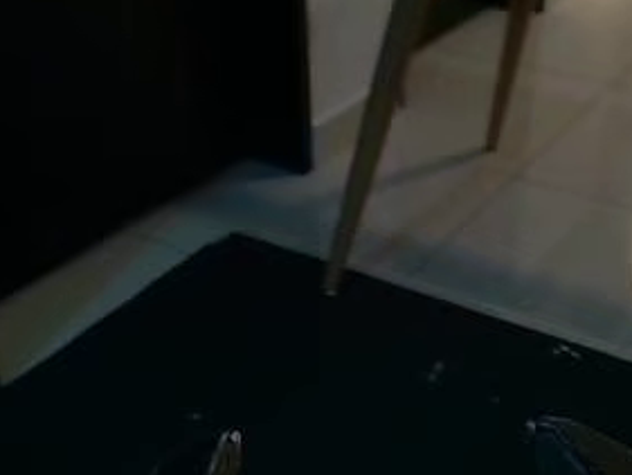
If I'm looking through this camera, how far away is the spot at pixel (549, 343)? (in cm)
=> 131.5
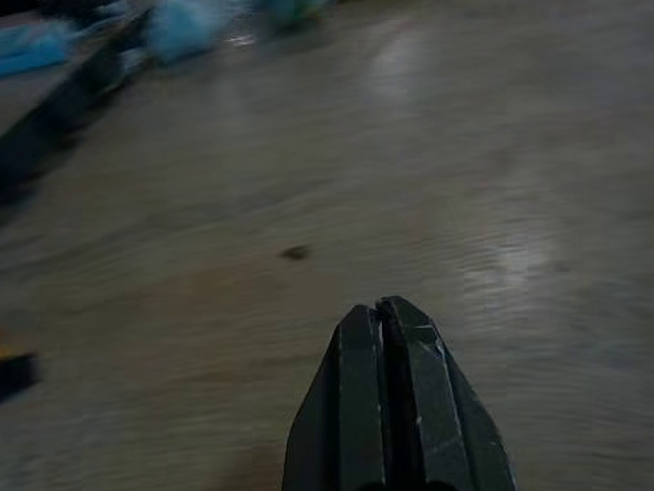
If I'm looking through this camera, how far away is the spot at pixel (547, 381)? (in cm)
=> 17.2
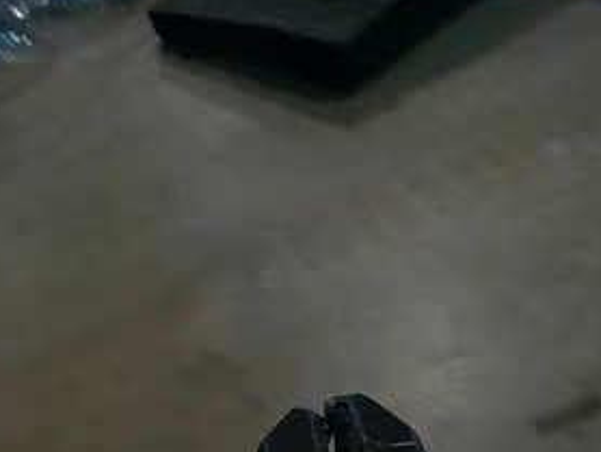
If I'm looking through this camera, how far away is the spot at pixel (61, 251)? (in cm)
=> 31.3
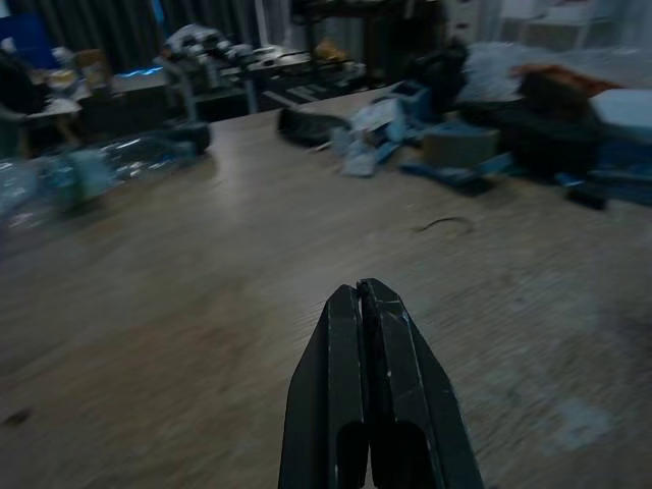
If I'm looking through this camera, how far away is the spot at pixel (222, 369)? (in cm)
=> 24.1
